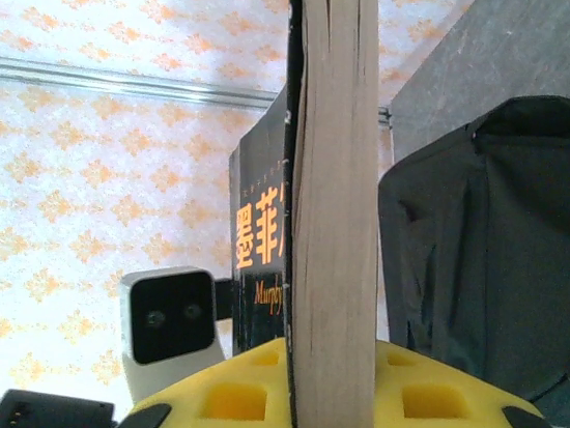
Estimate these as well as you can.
Prompt: If this photo were cut into a left photo and a right photo, which one, left or right, would the dark bag located at (497,262) mostly fit into?
Response: Right.

Prompt: Suppose a half-photo thumbnail must include the part of the dark bag located at (497,262). Which half, right or left, should it show?
Response: Right.

